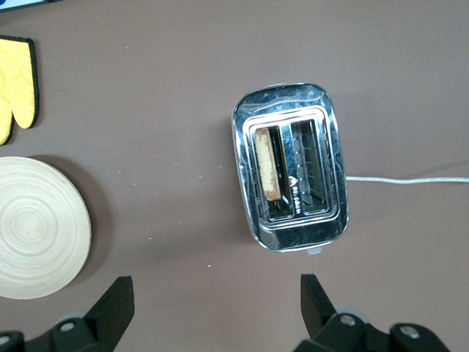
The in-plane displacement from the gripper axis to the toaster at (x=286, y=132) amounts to 8.6 cm right and 9.5 cm up.
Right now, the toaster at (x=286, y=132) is 28.9 cm from the gripper tips.
